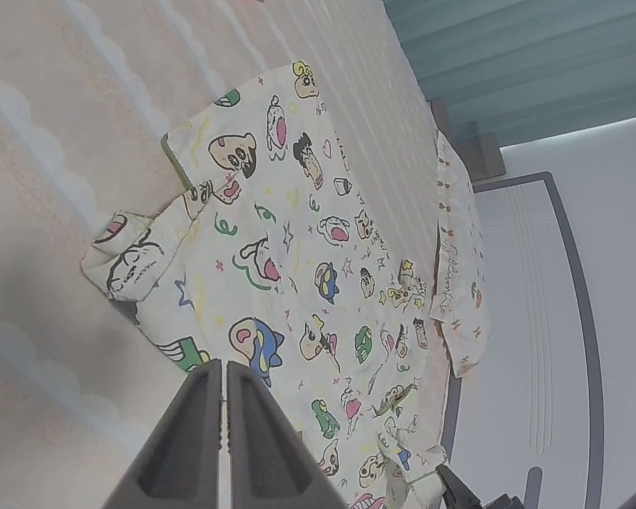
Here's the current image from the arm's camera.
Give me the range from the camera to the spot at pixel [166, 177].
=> 0.195 m.
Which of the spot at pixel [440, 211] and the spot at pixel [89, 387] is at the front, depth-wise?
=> The spot at pixel [89, 387].
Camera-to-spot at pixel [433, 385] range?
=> 0.825 m.
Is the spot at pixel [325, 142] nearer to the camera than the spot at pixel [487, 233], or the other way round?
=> The spot at pixel [325, 142].
